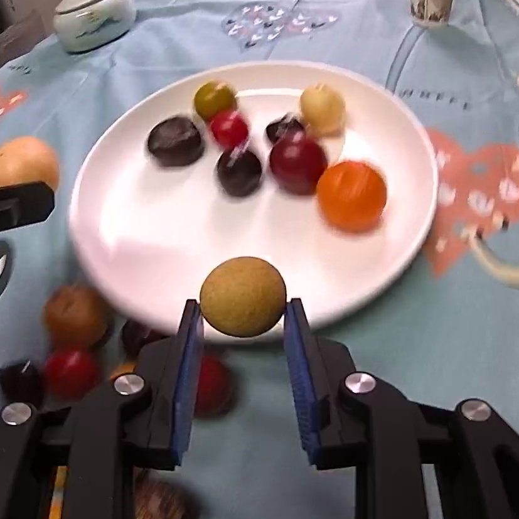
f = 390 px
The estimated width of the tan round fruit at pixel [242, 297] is 1.0 inches.
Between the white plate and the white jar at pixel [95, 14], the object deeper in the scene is the white jar.
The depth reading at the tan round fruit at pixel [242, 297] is 4.3 inches.
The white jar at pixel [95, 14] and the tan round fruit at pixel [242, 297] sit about 21.4 inches from each other.
